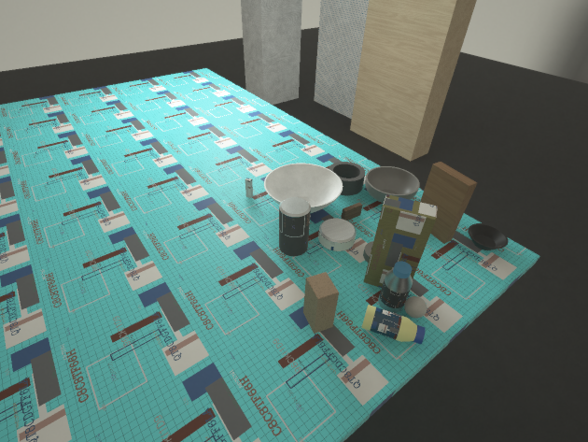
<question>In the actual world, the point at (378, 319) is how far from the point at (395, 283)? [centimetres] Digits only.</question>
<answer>7.0</answer>
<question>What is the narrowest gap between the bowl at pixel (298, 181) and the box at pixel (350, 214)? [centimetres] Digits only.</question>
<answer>2.9</answer>
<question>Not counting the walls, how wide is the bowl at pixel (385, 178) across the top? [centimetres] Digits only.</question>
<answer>13.1</answer>
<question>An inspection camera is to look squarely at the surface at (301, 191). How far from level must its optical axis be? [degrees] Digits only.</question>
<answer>48</answer>
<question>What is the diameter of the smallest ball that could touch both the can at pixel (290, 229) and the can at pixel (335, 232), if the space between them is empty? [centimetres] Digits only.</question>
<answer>3.0</answer>
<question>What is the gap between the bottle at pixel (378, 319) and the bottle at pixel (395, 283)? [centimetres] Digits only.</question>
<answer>2.1</answer>
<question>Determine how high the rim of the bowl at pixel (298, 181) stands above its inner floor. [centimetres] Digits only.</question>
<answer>6.8</answer>
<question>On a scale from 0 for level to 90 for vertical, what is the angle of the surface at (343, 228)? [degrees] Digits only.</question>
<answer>0</answer>
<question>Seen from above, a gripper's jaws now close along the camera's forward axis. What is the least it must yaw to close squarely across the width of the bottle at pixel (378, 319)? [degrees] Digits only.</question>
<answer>22</answer>
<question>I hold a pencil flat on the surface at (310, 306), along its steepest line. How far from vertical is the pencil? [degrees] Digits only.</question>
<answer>0</answer>
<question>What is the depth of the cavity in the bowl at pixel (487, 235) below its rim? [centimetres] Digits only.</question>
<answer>2.0</answer>
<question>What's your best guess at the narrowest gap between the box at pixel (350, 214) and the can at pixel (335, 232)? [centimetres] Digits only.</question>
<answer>2.9</answer>
